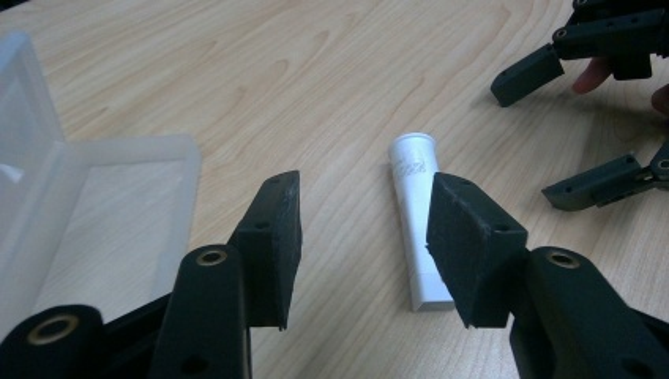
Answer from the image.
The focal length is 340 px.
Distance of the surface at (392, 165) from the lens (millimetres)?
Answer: 189
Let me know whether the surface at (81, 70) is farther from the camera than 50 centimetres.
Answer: No.
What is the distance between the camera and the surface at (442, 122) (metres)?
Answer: 0.23
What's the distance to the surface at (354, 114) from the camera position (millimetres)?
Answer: 230
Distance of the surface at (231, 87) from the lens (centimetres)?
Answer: 25
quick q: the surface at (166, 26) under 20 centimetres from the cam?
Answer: No.
